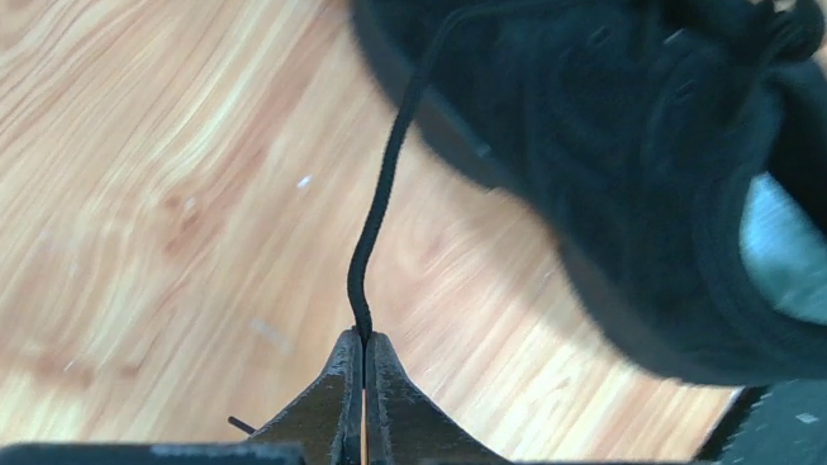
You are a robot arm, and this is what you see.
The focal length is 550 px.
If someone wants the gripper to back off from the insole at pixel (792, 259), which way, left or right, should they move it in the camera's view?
left

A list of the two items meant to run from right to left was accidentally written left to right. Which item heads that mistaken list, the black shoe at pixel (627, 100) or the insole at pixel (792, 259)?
the black shoe

